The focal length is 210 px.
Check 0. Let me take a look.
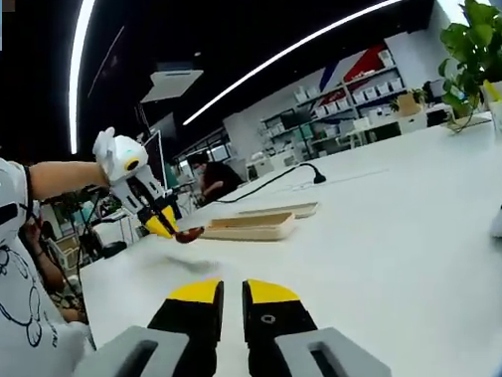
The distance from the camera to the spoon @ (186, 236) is 0.28 meters.
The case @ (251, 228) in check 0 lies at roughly 0.34 meters from the camera.
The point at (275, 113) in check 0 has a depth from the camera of 5.43 meters.
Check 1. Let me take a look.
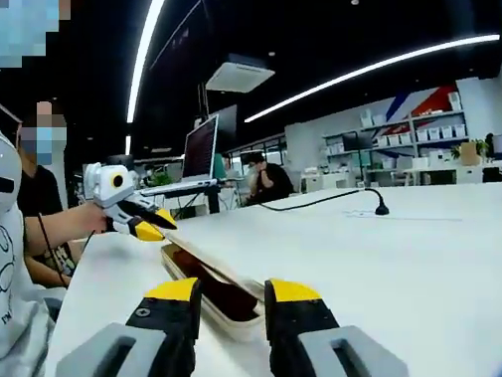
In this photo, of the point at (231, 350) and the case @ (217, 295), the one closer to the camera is the point at (231, 350).
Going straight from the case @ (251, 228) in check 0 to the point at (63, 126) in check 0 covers 4.27 meters.
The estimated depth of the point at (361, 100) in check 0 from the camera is 3.94 meters.
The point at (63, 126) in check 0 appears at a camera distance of 2.57 meters.
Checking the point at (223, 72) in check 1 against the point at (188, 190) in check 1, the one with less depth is the point at (188, 190) in check 1.
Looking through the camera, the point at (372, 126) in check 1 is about 4.32 meters away.
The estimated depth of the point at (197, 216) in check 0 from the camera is 0.73 meters.
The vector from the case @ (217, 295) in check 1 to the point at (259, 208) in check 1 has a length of 0.63 meters.
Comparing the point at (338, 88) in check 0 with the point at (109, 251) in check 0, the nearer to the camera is the point at (109, 251) in check 0.
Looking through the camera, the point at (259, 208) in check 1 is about 0.79 meters away.
